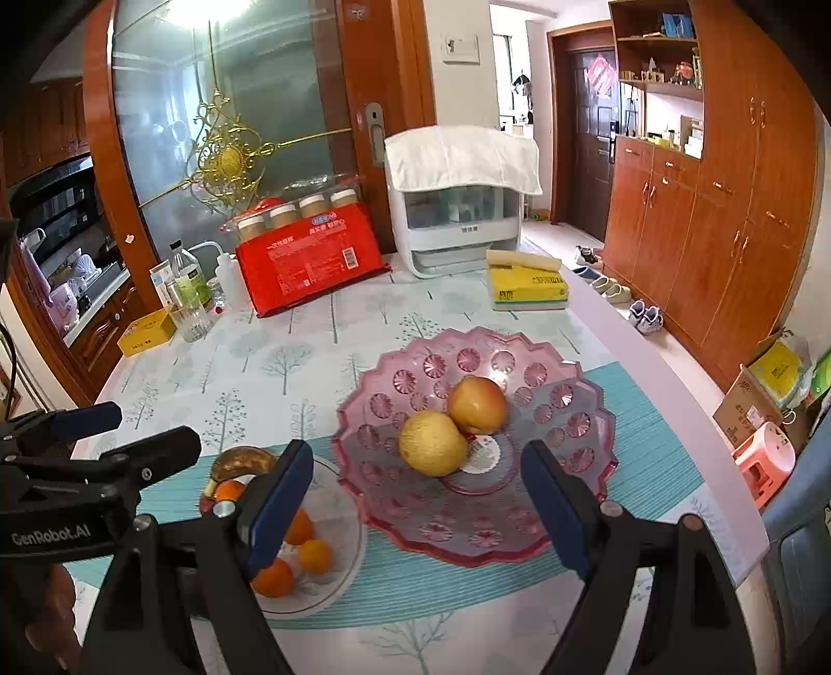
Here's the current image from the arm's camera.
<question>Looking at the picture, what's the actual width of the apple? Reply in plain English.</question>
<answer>Approximately 62 mm.</answer>
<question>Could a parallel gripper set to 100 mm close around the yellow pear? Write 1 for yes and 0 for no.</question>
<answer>1</answer>
